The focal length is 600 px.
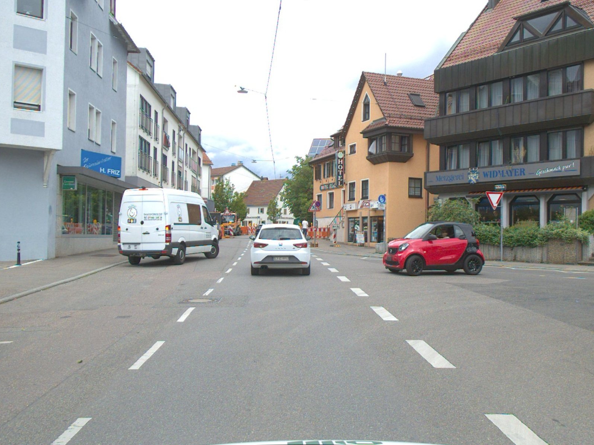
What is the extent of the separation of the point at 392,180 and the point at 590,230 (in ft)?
55.4

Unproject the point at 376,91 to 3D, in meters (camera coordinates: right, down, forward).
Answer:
(5.48, -8.65, 41.33)

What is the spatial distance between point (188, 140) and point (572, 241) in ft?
158

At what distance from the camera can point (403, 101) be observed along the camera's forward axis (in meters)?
41.5

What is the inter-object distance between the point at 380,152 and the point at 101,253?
2044 centimetres

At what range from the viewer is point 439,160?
40.7 m

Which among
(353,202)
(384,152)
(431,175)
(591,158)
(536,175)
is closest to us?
(591,158)

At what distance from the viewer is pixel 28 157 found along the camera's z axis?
21.8m

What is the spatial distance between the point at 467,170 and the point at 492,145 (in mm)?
1754

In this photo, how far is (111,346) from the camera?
757 cm

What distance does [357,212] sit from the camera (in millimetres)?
43518

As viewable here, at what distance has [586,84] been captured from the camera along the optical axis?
89.1 ft

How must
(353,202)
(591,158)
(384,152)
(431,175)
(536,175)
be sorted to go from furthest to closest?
(353,202), (384,152), (431,175), (536,175), (591,158)

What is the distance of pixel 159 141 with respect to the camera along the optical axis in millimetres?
48763

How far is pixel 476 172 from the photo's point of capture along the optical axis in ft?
101

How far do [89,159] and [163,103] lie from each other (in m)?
24.9

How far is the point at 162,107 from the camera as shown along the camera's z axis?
50468 mm

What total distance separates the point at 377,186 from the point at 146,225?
75.6 feet

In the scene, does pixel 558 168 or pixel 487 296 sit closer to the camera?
pixel 487 296

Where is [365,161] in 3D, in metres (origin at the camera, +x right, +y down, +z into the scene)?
(4.86, -4.18, 42.57)

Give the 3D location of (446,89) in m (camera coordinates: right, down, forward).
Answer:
(8.23, -7.01, 32.98)

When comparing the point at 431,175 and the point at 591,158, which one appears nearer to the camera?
the point at 591,158

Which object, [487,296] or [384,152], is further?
[384,152]
